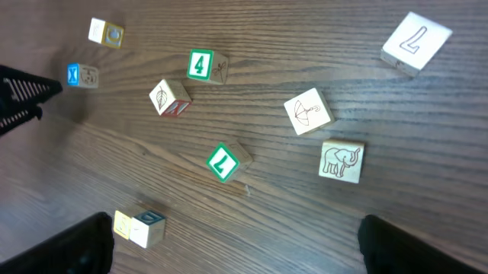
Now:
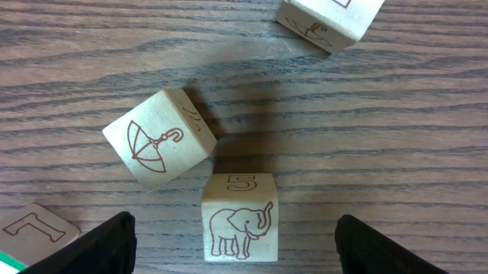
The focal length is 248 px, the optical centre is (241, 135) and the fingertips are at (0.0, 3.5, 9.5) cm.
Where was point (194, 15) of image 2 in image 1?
[334, 55]
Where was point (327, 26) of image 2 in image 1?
[403, 62]
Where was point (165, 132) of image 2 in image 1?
[312, 106]
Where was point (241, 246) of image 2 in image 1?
[339, 170]
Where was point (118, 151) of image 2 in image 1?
[288, 113]
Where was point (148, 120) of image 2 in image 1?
[305, 100]
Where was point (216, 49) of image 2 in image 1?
[342, 72]
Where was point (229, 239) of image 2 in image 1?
[333, 164]
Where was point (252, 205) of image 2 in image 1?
[349, 148]
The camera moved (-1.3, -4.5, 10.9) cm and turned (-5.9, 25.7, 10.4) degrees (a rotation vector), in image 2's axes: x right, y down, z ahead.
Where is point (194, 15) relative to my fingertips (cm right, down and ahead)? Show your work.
Same point in image 1: (334, 55)
Lens distortion: small, but the parallax is too slight for a reliable depth
Depth by eye ≈ 11.2 cm
Right of the camera = (x − centre x) × depth / focal length = (194 − 241) × 11.2 / 248 = -2.1 cm
Down from the camera = (y − centre y) × depth / focal length = (15 − 135) × 11.2 / 248 = -5.4 cm
Offset = (right, down, depth) − fingertips = (-2.1, -5.4, 11.2) − (0.0, 3.5, 9.5) = (-2.1, -8.9, 1.7) cm
Would closing now pinch that exact spot? no
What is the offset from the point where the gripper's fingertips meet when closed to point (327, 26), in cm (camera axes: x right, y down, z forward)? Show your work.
Same point in image 1: (403, 62)
Lens distortion: small
With the camera's turn undone = (403, 62) rotated by (5.9, -25.7, -10.4) degrees = (262, 31)
Disparity in x = 262 − 327 = -65 px
Pixels from centre = 262 − 241 = 21 px
Depth = (focal length × move right − pixels from centre × move ahead) / disparity = (248 × (-1.3) − 21 × 10.9) / (-65) = (-322.4 − 228.9) / (-65) = -551.3 / (-65) = 8.5 cm
Right of the camera = (x − centre x) × depth / focal length = (327 − 241) × 8.5 / 248 = 2.9 cm
Down from the camera = (y − centre y) × depth / focal length = (26 − 135) × 8.5 / 248 = -3.7 cm
Offset = (right, down, depth) − fingertips = (2.9, -3.7, 8.5) − (0.0, 3.5, 9.5) = (2.9, -7.2, -1.0) cm
Would closing now pinch that exact spot? no
